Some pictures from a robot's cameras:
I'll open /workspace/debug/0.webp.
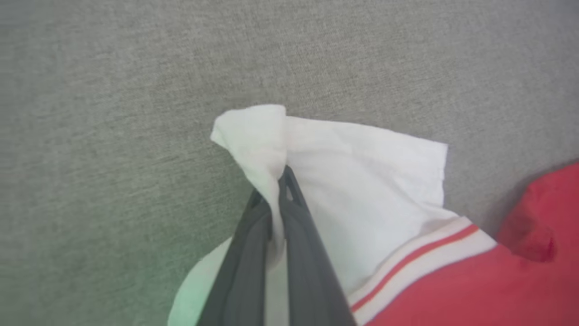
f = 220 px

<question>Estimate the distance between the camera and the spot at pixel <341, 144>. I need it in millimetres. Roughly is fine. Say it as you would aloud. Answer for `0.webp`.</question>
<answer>one hundred twenty millimetres</answer>
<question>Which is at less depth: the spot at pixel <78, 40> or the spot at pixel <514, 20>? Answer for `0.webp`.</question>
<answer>the spot at pixel <78, 40></answer>
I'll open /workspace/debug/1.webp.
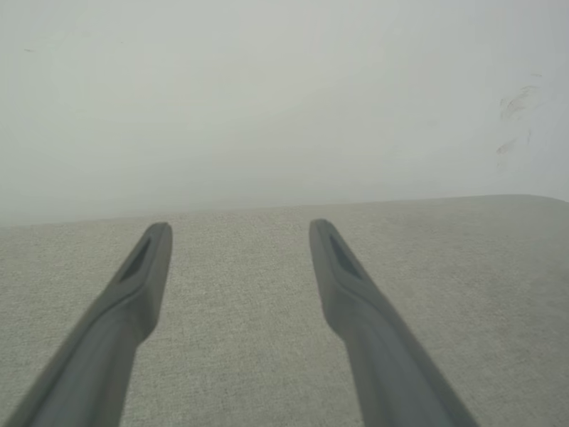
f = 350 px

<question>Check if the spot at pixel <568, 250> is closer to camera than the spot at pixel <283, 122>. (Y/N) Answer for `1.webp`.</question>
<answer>Y</answer>
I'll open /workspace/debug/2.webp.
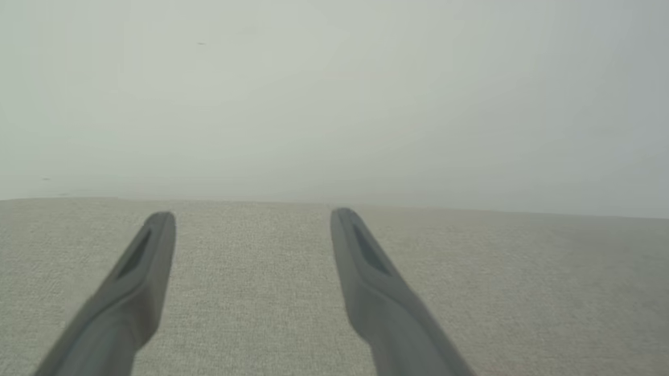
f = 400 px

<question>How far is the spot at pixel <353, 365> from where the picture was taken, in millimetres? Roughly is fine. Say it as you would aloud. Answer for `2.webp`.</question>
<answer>two hundred sixty-six millimetres</answer>
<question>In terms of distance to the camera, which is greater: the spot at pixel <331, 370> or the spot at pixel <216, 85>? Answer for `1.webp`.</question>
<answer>the spot at pixel <216, 85></answer>
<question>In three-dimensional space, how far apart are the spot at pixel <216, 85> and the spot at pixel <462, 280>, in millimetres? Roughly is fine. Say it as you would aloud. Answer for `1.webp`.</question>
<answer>four hundred twelve millimetres</answer>
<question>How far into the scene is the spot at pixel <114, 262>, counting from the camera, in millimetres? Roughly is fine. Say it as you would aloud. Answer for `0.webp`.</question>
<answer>ninety-eight millimetres</answer>
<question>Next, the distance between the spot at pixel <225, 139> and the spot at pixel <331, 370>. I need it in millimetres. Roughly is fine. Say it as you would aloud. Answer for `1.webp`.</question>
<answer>four hundred nineteen millimetres</answer>
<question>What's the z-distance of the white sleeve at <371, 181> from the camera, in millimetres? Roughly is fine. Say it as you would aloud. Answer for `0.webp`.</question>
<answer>one hundred twenty-one millimetres</answer>
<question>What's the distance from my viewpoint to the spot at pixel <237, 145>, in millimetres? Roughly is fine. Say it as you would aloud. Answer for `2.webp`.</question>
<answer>six hundred twenty-nine millimetres</answer>
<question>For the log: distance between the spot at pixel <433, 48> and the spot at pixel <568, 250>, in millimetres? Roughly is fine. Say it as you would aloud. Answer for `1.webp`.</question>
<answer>three hundred seventy-six millimetres</answer>
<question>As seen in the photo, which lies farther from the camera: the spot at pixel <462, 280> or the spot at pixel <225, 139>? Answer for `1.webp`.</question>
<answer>the spot at pixel <225, 139></answer>
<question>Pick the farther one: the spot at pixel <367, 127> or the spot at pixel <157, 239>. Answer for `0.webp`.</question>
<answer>the spot at pixel <367, 127></answer>
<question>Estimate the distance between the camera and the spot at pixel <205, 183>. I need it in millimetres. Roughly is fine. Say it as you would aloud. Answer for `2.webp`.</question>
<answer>six hundred fifty-two millimetres</answer>
